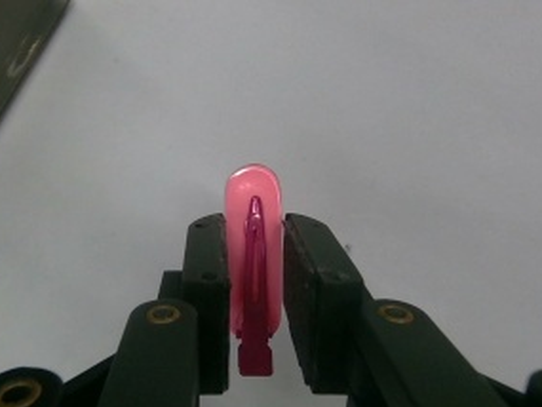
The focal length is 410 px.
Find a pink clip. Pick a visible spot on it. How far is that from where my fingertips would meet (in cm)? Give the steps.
Where the fingertips would meet: pixel (254, 259), depth ≈ 11.2 cm
Pink clip: pixel (253, 227), depth ≈ 9.4 cm
Ahead = object depth − fingertip depth = 9.4 − 11.2 = -1.8 cm
Right of the fingertips ≈ -0.1 cm
Down from the fingertips ≈ -0.9 cm
Straight-line distance = √(ahead² + right² + down²) = √((-1.8)² + (-0.1)² + (-0.9)²) = 2.0 cm
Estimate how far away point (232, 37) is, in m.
0.162
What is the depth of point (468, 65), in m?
0.149
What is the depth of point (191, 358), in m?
0.062
